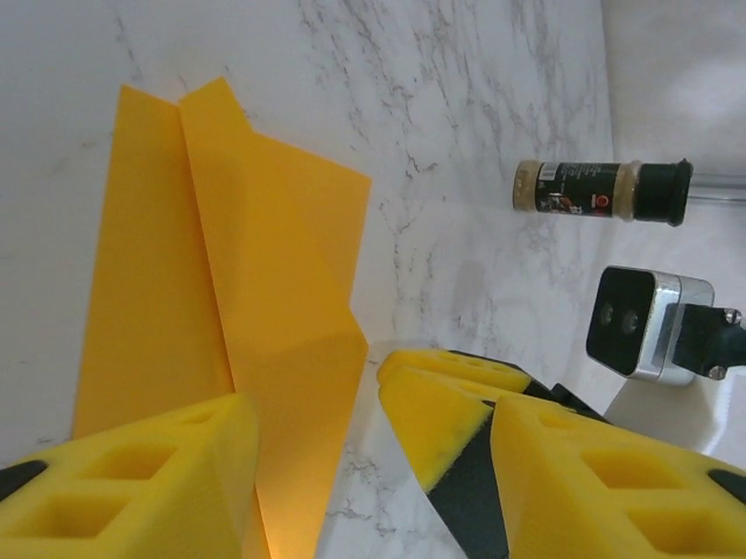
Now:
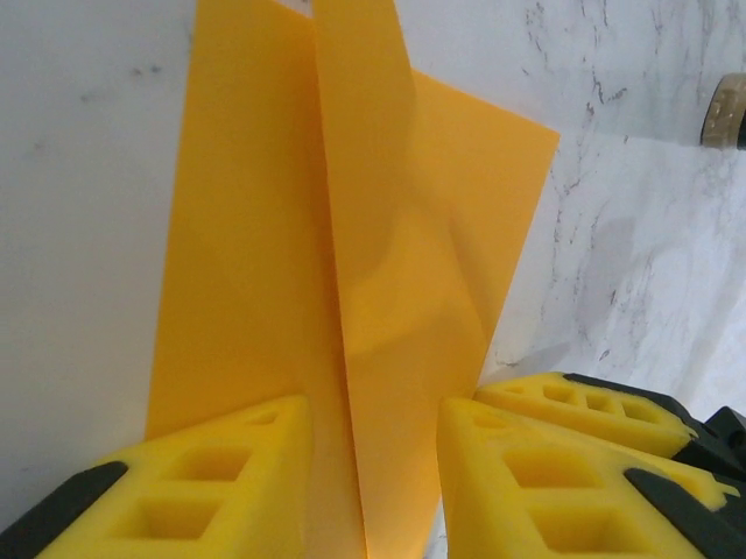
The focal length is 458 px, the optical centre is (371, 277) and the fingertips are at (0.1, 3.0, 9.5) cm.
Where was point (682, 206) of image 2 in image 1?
[510, 255]
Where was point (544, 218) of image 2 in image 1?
[383, 248]
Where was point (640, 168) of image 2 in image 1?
[462, 221]
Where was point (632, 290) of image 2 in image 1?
[477, 319]
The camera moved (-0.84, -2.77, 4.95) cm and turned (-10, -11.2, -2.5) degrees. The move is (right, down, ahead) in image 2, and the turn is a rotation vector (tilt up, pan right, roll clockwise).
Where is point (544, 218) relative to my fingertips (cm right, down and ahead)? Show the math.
Match in image 1: (383, 248)
Lens distortion: small
With the camera's turn undone = (383, 248) rotated by (10, 11.2, 2.5) degrees = (479, 167)
Parallax in x = 479 - 544 = -65 px
Pixels from centre = 479 - 371 = 108 px
Depth = (focal length * move right - pixels from centre * move ahead) / parallax = (458 * (-0.84) - 108 * 4.95) / (-65) = (-384.72 - 534.6) / (-65) = -919.32 / (-65) = 14.1 cm
Right of the camera = (x - centre x) * depth / focal length = (544 - 371) * 14.1 / 458 = 5.3 cm
Down from the camera = (y - centre y) * depth / focal length = (218 - 277) * 14.1 / 458 = -1.8 cm
From the fingertips = (right, down, depth) - fingertips = (5.3, -1.8, 14.1) - (0.1, 3.0, 9.5) = (5.2, -4.8, 4.6) cm
Between the fingers? no
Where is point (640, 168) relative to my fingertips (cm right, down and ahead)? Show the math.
Match in image 1: (462, 221)
Lens distortion: small
With the camera's turn undone = (462, 221) rotated by (10, 11.2, 2.5) degrees = (570, 137)
Parallax in x = 570 - 640 = -70 px
Pixels from centre = 570 - 371 = 199 px
Depth = (focal length * move right - pixels from centre * move ahead) / parallax = (458 * (-0.84) - 199 * 4.95) / (-70) = (-384.72 - 985.05) / (-70) = -1369.77 / (-70) = 19.6 cm
Right of the camera ≈ 11.7 cm
Down from the camera ≈ -4.7 cm
From the fingertips = (right, down, depth) - fingertips = (11.7, -4.7, 19.6) - (0.1, 3.0, 9.5) = (11.6, -7.7, 10.1) cm
Between the fingers? no
